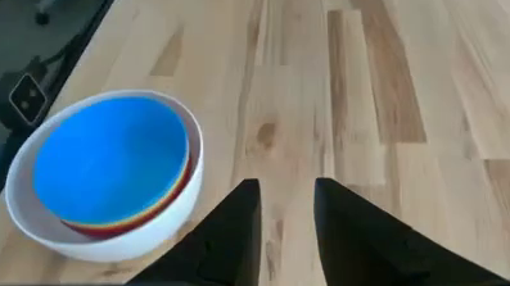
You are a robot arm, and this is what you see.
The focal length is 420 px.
Pushing it away from the image centre, which direction does the white bowl at (37,223) go: left or right? Return JSON. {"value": "left"}
Which half of the frame is the worse place to drop a tool that must not touch the white bowl at (37,223), left or right? Return JSON. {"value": "left"}
